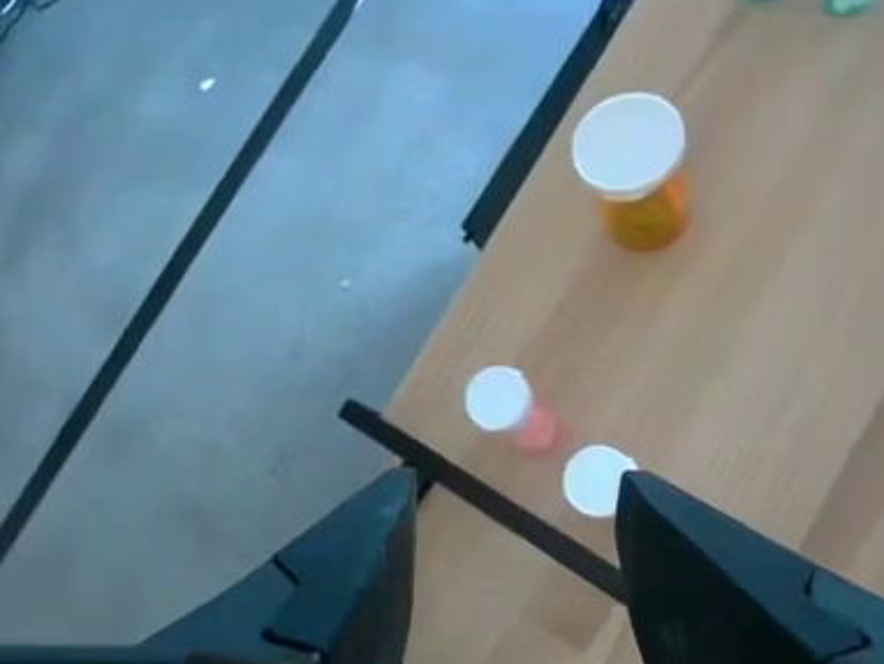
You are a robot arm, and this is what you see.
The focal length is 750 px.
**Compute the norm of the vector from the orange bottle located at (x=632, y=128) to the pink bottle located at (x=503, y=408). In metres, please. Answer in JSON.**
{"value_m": 0.124}

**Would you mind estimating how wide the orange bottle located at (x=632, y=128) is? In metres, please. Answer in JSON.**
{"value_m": 0.040}

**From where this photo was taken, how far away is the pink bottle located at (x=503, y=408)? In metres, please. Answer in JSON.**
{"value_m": 0.291}

